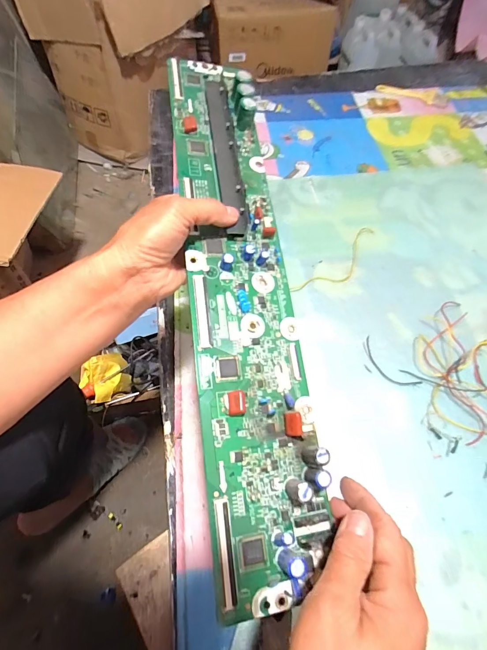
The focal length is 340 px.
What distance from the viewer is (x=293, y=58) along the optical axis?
105.2 centimetres

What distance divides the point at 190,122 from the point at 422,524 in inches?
19.31

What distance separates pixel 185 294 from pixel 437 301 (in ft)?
1.274

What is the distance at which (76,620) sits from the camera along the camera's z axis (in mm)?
560

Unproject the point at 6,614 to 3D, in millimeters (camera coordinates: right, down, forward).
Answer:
(-385, 470, 556)

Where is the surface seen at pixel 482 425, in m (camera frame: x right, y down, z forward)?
(0.298, 0.125, 0.426)

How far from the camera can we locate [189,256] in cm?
29.1

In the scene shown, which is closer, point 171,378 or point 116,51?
point 171,378

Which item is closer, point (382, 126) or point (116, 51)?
point (382, 126)

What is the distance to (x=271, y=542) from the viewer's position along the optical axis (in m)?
0.232

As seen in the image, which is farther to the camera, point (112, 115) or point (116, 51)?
point (112, 115)

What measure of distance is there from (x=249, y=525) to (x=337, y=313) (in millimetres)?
353

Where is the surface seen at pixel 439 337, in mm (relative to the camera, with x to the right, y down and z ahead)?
(280, 18, 490)

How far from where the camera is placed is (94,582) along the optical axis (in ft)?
1.913

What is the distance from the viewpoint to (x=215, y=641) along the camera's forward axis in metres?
0.324

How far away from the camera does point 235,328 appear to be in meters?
0.278

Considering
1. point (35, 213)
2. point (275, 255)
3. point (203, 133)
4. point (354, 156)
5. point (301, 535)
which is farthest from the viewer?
point (354, 156)

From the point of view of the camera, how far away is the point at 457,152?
0.717m

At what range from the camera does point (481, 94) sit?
0.855 metres

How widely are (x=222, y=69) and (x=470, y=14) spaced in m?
1.210

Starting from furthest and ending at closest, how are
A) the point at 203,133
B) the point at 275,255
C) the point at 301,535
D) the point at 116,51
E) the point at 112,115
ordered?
the point at 112,115, the point at 116,51, the point at 203,133, the point at 275,255, the point at 301,535

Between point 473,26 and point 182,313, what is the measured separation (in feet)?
4.418

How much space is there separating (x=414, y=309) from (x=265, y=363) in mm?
347
